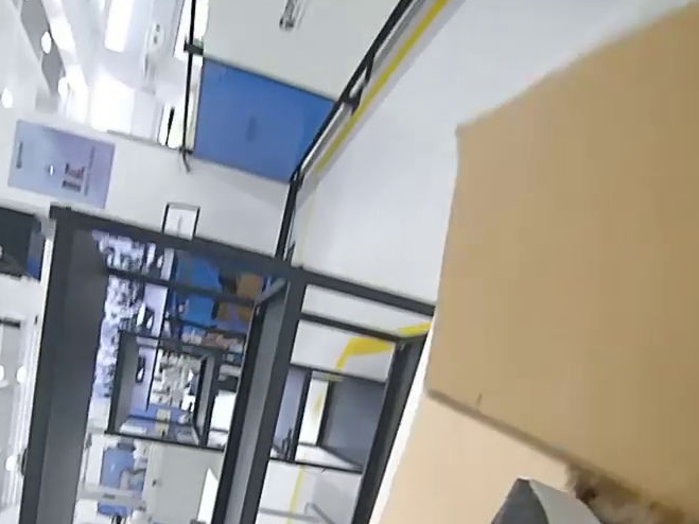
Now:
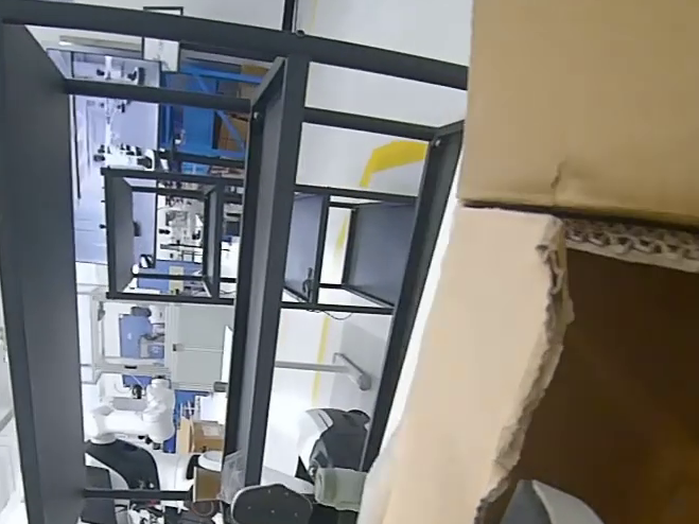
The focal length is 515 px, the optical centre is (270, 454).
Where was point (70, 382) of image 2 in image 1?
[65, 507]
